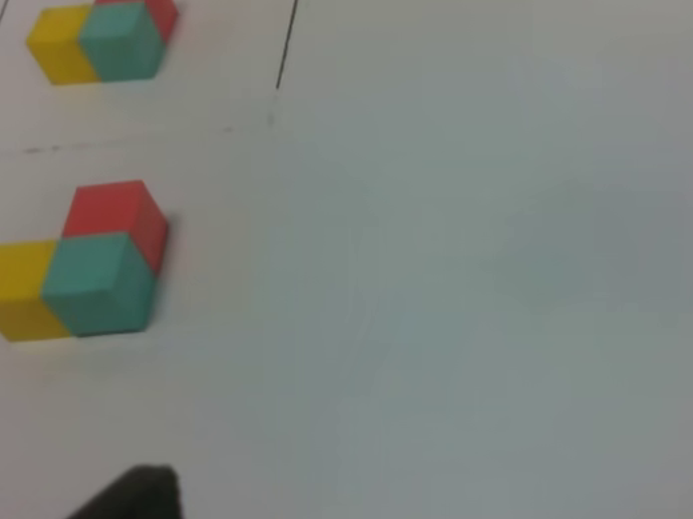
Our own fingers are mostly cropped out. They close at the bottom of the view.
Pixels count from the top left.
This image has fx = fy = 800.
> The red cube at (120, 207) is on the left or the right of the end effector? Tell me briefly.
Left!
> Give me the range from the camera to the red cube at (120, 207). [meters] Roughly is fine. Tell me briefly.
It's roughly 0.46 m from the lens.
> How much more forward travel do the fingers need to be level with the small teal-green cube at (99, 280) (meters)? Roughly is fine. Tell me briefly.
The small teal-green cube at (99, 280) is 0.30 m ahead.
> What's the lateral misalignment of the small teal-green cube at (99, 280) relative to the jaws (meters)? Roughly is fine. Tell me briefly.
About 0.17 m left, I think.
